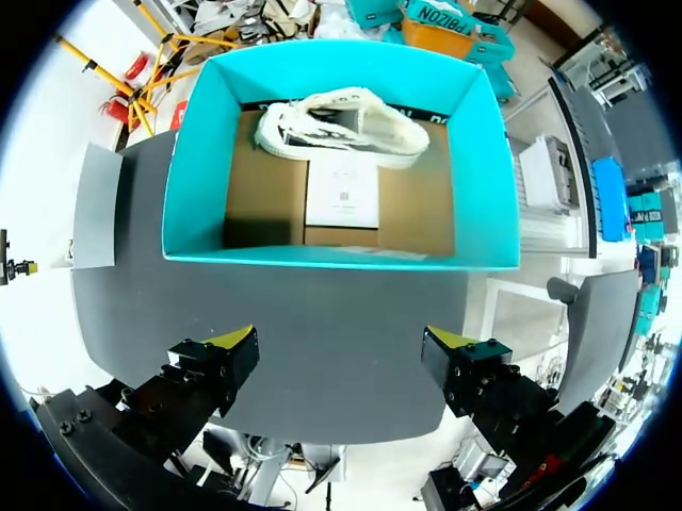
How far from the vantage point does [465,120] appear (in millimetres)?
274

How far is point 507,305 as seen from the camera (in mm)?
1079

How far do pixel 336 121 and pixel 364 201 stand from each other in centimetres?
13.3

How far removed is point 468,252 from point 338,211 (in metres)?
0.212

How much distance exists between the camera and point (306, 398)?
35.2 cm

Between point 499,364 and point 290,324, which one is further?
point 290,324

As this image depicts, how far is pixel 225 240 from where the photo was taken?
1.121 feet

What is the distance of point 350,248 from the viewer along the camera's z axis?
31.1 centimetres

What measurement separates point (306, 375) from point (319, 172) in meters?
0.344

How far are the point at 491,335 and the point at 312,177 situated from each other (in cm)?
136.4

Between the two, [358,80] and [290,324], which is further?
[290,324]

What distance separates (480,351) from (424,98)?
14.65 inches

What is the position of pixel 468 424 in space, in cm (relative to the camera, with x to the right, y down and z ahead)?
(93.6, 127.8, 110.8)

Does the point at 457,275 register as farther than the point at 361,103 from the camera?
Yes

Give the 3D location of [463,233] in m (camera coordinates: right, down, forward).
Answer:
(0.190, -0.030, 0.319)

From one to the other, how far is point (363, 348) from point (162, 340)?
16.91 inches

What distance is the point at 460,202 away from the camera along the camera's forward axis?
319 mm

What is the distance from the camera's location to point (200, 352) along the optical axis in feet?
0.216

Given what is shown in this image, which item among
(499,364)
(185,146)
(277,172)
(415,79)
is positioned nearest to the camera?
(499,364)

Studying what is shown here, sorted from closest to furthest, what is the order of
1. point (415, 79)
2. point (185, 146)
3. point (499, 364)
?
point (499, 364) < point (185, 146) < point (415, 79)

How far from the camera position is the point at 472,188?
28.5 centimetres

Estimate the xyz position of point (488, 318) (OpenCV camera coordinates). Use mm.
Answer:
(869, 393, 1096)

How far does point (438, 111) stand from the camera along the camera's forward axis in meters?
0.310
